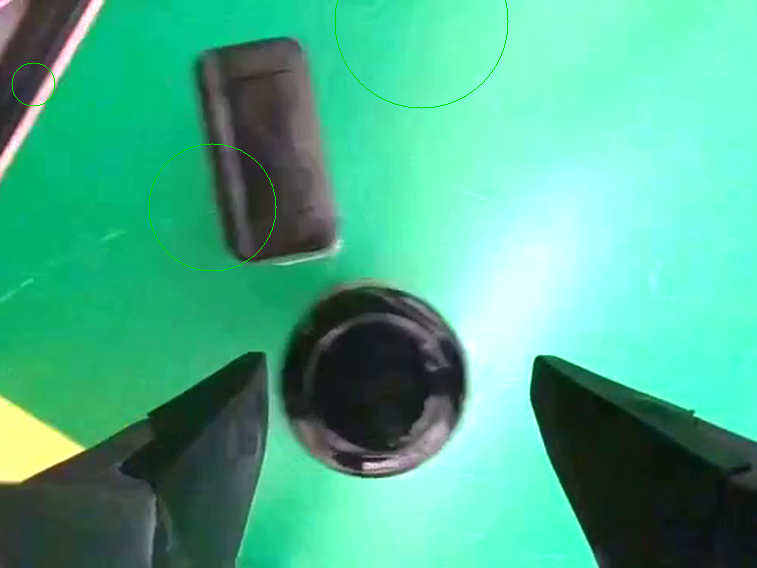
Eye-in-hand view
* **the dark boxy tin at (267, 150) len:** 0.059 metres
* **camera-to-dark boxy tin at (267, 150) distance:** 0.135 metres
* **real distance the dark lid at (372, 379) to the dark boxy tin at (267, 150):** 0.066 metres
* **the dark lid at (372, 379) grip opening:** 0.042 metres
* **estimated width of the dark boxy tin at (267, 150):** 0.030 metres
